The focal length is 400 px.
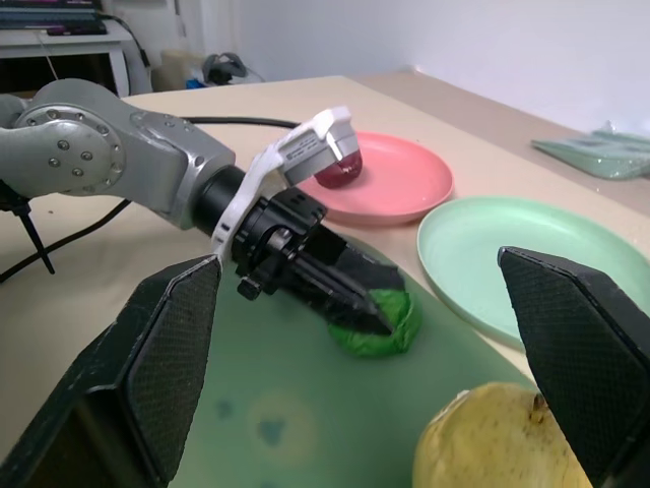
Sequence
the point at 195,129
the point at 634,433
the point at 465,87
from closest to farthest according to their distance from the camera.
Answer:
the point at 634,433 → the point at 195,129 → the point at 465,87

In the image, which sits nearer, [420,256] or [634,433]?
[634,433]

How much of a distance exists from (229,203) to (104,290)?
13.8 centimetres

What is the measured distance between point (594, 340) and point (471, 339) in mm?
224

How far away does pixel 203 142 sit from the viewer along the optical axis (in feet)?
0.794

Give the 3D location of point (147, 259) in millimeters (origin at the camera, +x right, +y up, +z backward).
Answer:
(-140, -13, -326)

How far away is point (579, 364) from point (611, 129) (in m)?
0.692

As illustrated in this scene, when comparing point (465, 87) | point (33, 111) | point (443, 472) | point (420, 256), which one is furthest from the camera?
point (465, 87)

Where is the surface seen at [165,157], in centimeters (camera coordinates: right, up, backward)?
(-8.7, 4.9, -22.4)

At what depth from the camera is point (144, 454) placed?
62mm

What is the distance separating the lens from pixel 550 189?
468mm

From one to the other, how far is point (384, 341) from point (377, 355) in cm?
1.6

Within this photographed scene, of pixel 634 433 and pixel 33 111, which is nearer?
pixel 634 433

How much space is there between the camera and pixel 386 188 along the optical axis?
0.441 meters

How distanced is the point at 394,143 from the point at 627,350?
18.28 inches

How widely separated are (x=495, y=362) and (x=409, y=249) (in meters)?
0.126

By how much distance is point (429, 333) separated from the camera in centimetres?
27.9

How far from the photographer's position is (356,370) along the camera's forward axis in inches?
9.88

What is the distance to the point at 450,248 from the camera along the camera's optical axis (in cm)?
35.8

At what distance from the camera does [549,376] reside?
81 millimetres

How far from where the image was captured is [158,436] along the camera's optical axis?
0.065 m

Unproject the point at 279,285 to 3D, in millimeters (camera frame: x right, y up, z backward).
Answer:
(-24, -24, -234)

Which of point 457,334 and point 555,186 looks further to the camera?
point 555,186
